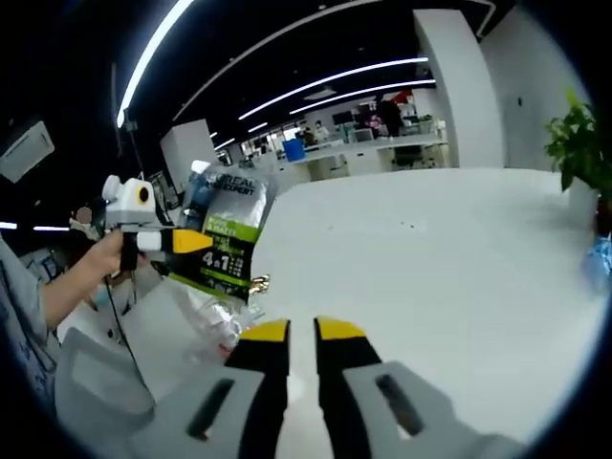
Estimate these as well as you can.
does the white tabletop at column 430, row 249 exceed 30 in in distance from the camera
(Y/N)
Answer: N.
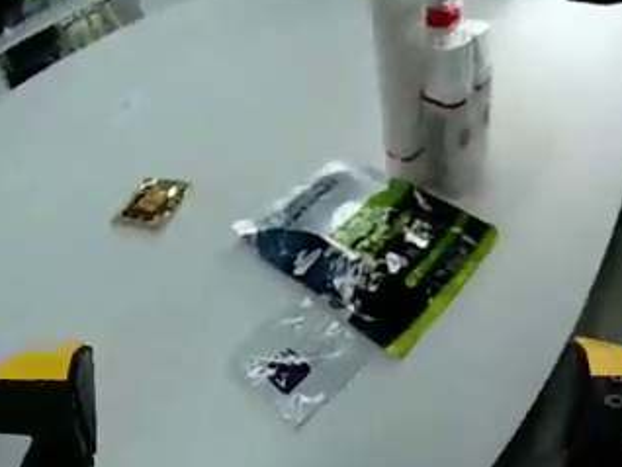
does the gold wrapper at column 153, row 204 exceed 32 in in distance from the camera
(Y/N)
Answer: N.
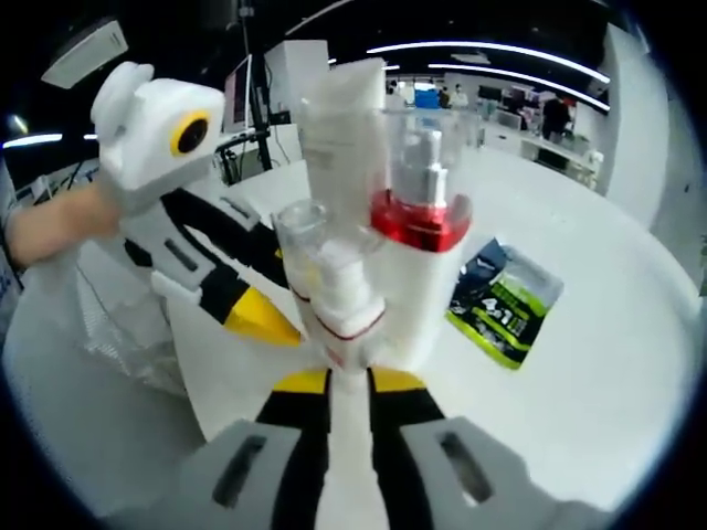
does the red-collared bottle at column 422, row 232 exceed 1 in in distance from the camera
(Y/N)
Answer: Y.
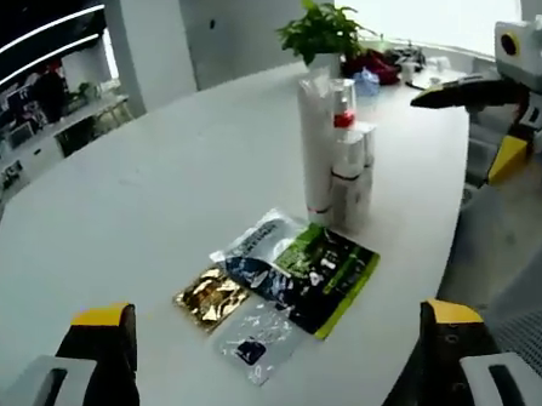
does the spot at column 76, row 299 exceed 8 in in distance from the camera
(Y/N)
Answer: Y.
